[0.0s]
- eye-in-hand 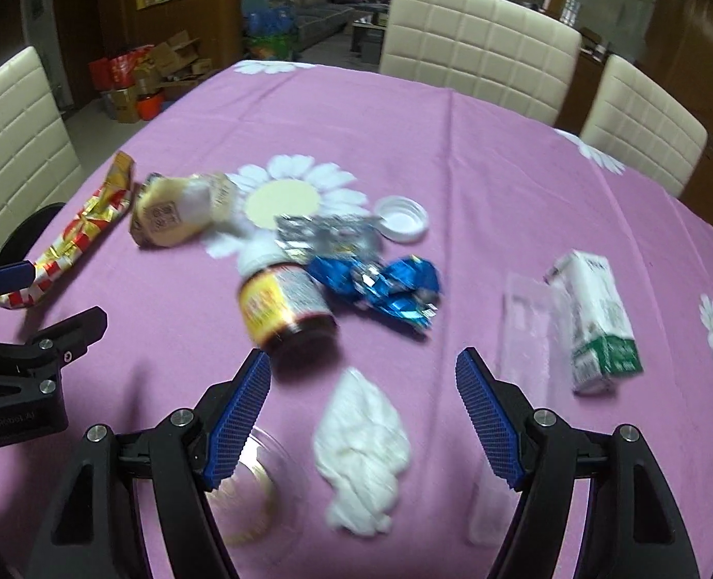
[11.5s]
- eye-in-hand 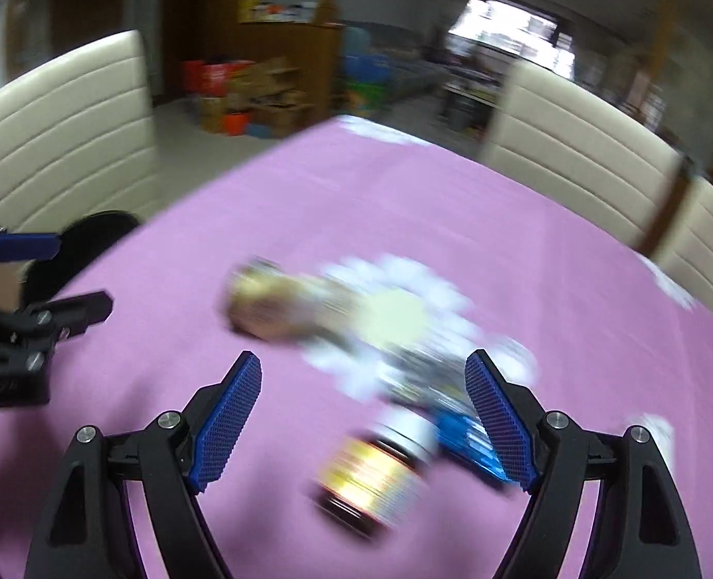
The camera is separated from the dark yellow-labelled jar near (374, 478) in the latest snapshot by 12.9 cm.
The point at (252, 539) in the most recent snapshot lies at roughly 12.7 cm from the camera.
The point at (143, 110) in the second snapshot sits 43.3 cm from the camera.
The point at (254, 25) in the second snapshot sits 166.7 cm from the camera.
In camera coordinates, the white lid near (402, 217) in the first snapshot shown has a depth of 24.2 cm.
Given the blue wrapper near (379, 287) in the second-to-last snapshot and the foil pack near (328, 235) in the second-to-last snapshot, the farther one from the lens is the foil pack.
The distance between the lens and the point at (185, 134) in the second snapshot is 201.6 cm.
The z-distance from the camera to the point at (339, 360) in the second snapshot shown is 21.1 cm.
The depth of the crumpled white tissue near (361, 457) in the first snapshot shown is 12.9 cm.
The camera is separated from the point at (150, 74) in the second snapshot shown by 232.9 cm.
